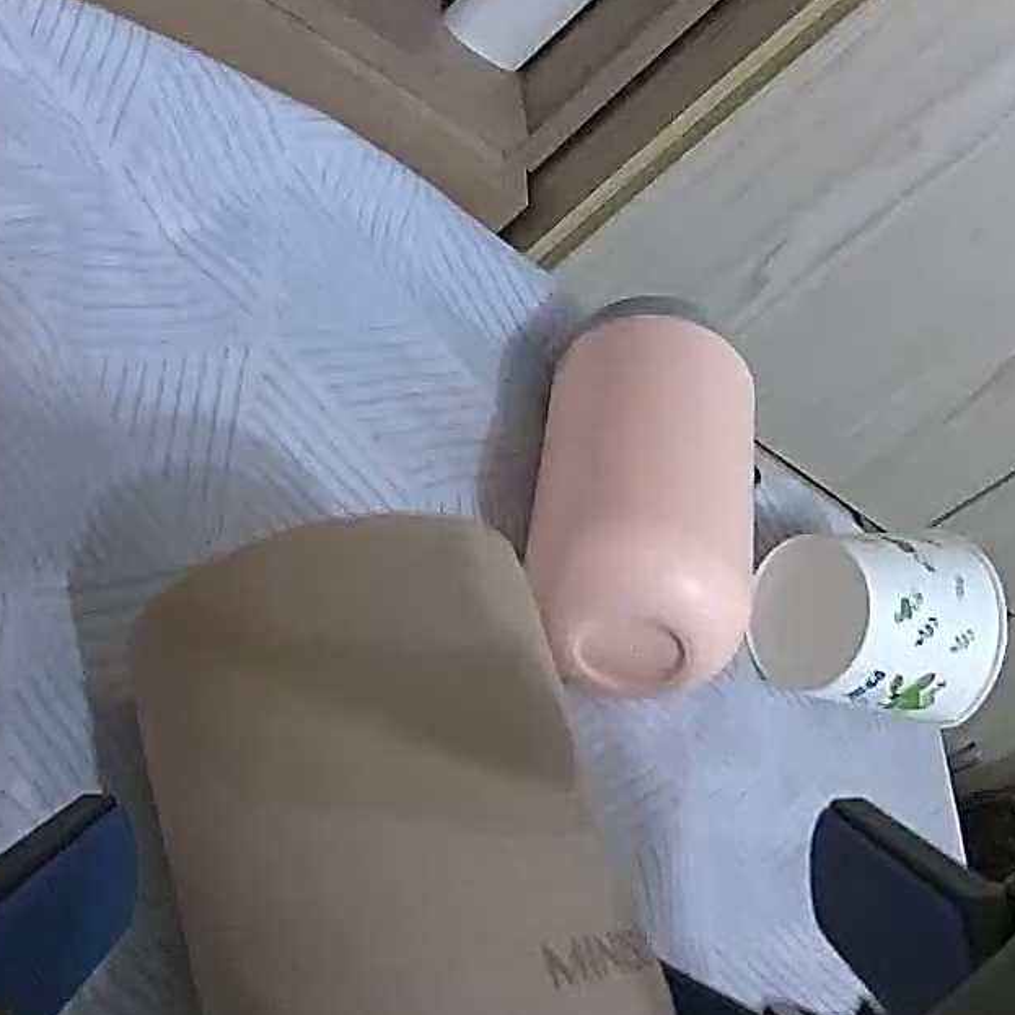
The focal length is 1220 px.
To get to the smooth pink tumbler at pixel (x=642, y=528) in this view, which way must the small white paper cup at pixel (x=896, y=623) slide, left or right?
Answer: Left
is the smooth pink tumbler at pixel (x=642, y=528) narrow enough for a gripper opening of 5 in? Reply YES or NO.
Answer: YES
